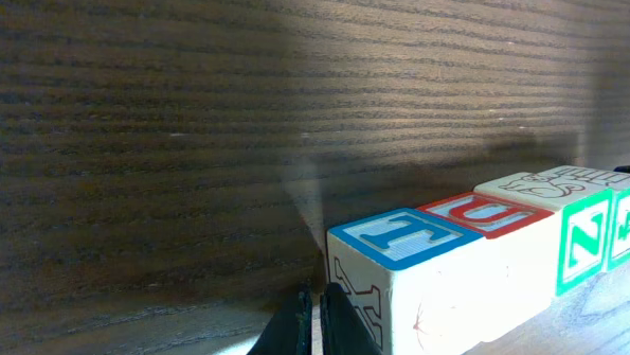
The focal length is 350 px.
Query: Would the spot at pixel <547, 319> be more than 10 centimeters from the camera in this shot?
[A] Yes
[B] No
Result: A
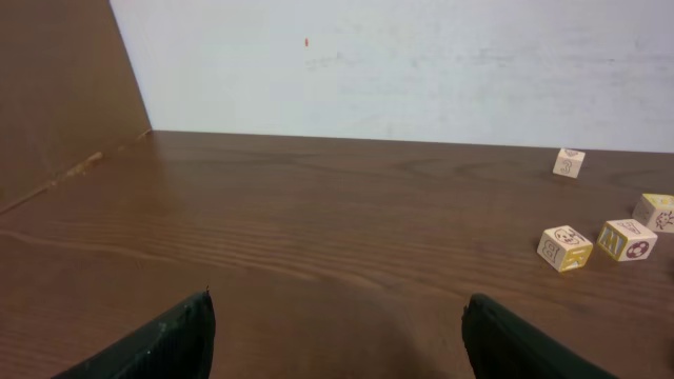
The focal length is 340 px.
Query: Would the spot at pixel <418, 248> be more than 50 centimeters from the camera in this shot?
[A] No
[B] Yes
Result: A
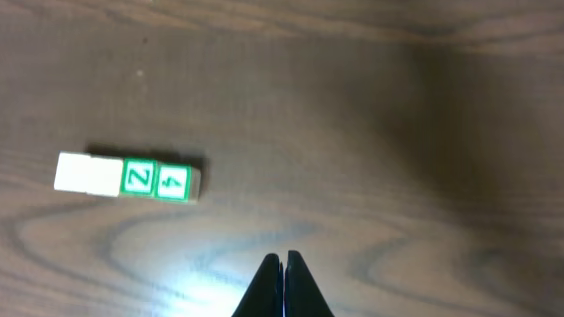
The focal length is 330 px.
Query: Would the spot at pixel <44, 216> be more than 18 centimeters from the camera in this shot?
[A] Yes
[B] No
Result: A
